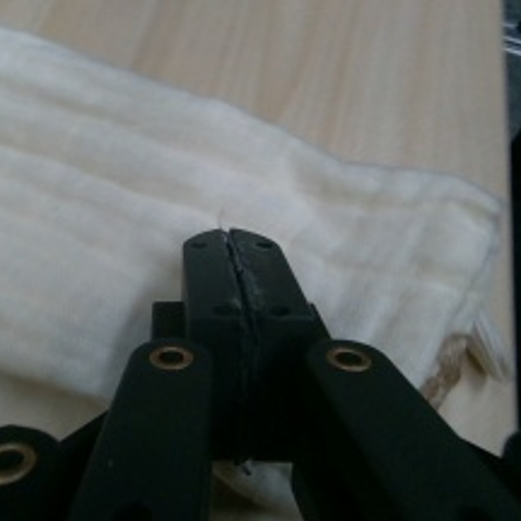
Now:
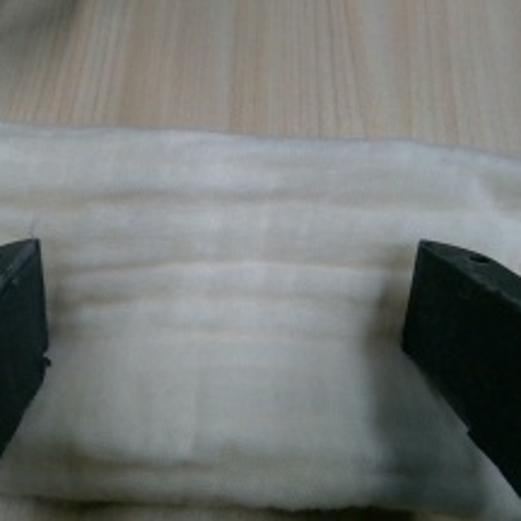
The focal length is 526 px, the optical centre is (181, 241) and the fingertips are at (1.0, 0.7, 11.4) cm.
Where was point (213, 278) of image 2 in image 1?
[16, 162]
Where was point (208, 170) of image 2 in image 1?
[40, 69]
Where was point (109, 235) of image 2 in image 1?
out of view
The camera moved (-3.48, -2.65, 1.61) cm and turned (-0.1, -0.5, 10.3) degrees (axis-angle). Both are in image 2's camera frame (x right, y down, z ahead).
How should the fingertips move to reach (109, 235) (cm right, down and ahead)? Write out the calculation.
Match in image 1: out of view, so can't triangulate
Estimated depth ≈ 11.9 cm
Right of the camera = (x - centre x) * depth / focal length = (109 - 181) * 11.9 / 526 = -1.6 cm
Down from the camera = (y - centre y) * depth / focal length = (235 - 241) * 11.9 / 526 = -0.1 cm
Offset = (right, down, depth) - fingertips = (-1.6, -0.1, 11.9) - (1.0, 0.7, 11.4) = (-2.6, -0.8, 0.5) cm
Between the fingers? maybe
